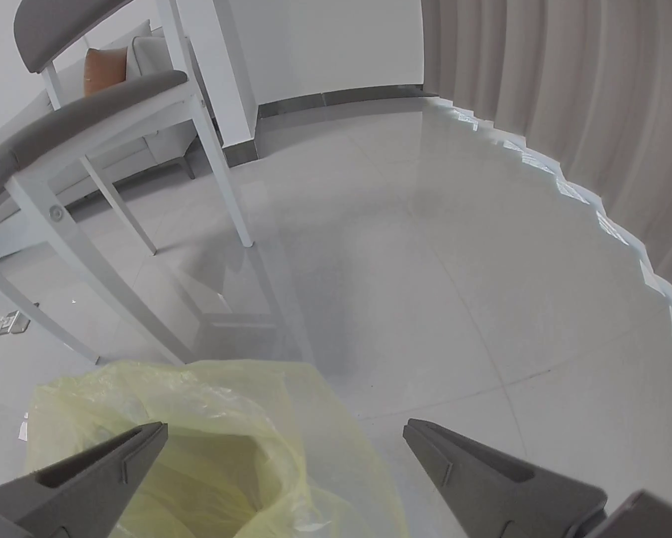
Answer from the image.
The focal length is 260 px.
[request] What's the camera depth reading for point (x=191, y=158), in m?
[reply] 1.221m
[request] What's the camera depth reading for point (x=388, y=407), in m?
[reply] 0.372m
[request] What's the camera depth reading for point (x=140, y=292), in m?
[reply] 0.566m
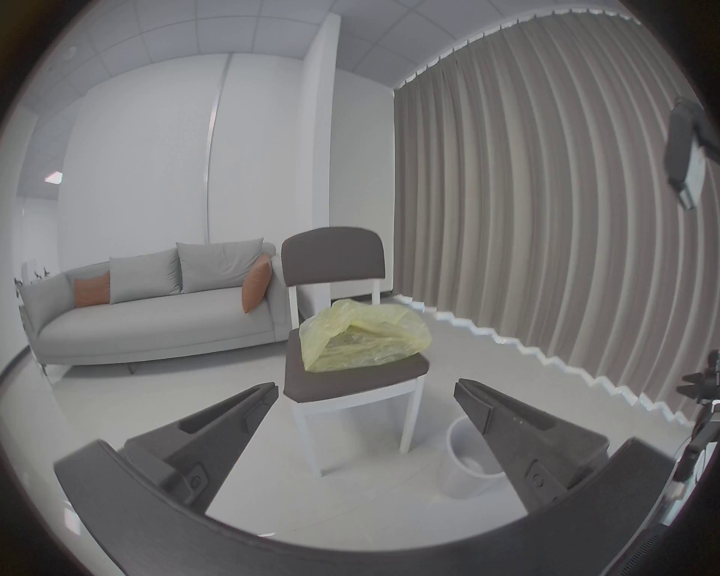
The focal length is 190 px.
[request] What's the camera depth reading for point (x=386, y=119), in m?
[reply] 2.004m
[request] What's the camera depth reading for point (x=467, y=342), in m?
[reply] 1.392m
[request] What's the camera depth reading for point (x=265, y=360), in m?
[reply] 1.177m
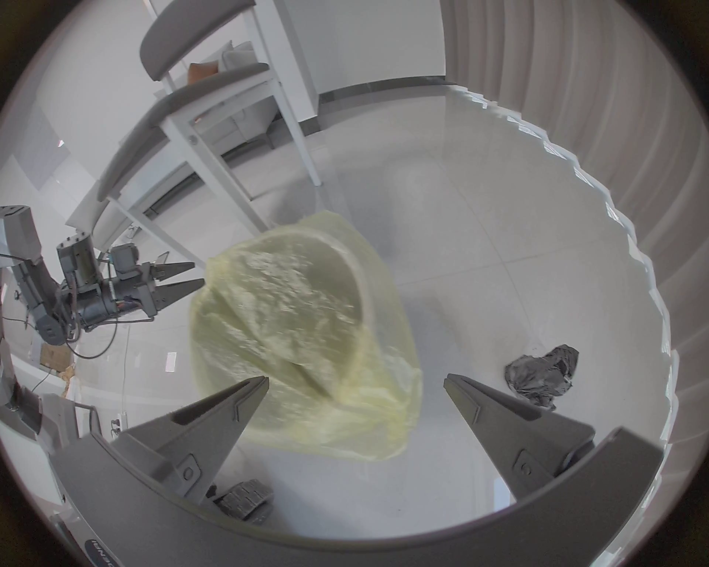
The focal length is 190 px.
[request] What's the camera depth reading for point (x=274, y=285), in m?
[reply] 0.185m
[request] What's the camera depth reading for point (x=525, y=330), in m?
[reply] 0.311m
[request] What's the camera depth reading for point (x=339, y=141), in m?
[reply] 0.802m
